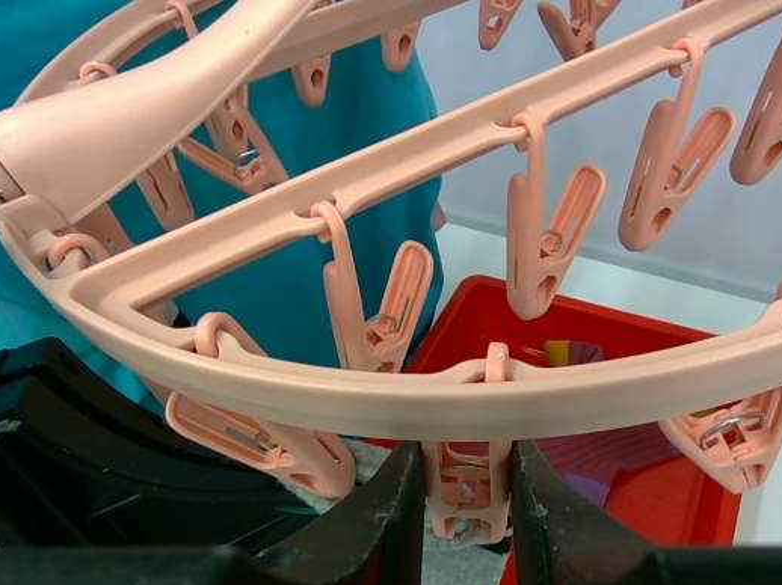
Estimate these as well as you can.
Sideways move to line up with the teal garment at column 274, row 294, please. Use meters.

left by 0.134 m

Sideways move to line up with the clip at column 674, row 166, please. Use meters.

right by 0.071 m

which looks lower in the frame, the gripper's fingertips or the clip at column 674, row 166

the gripper's fingertips

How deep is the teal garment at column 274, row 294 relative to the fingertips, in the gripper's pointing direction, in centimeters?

~21.7 cm

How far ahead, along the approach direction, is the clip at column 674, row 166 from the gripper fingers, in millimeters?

~101 mm

